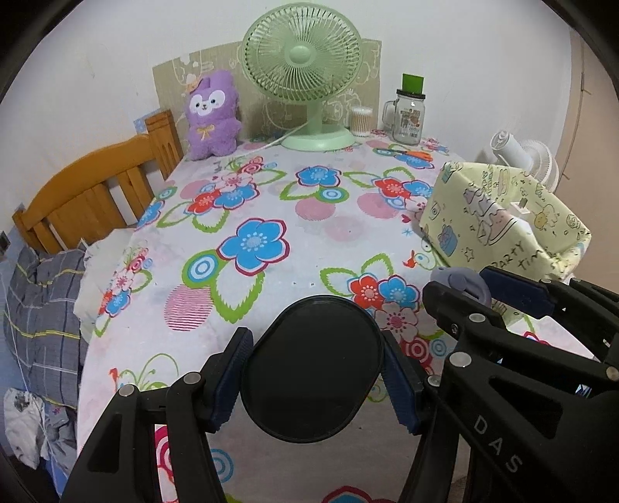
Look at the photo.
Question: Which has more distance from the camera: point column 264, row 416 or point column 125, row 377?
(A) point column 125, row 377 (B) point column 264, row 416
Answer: A

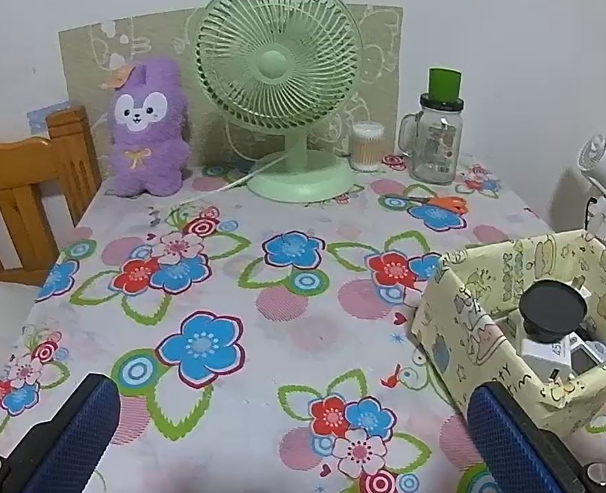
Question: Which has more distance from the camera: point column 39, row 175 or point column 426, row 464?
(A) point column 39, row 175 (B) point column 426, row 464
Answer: A

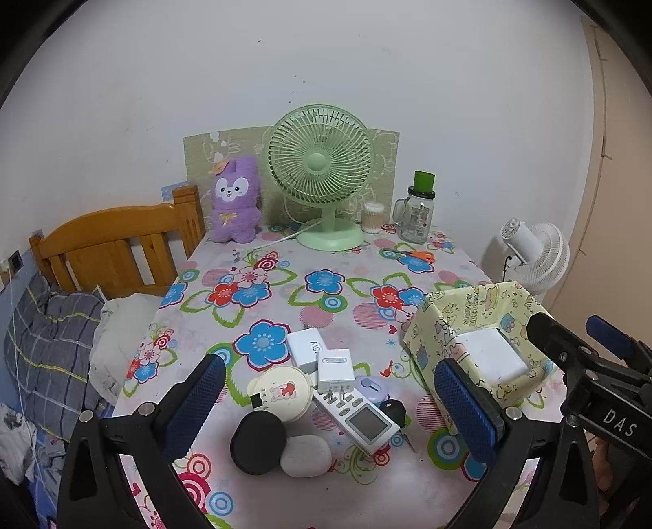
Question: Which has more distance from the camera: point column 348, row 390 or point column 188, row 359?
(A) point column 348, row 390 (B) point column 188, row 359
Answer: B

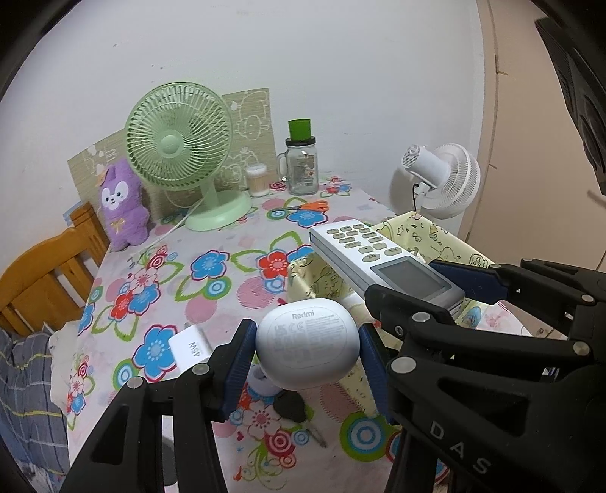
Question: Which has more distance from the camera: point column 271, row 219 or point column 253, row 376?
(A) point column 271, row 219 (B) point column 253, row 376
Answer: A

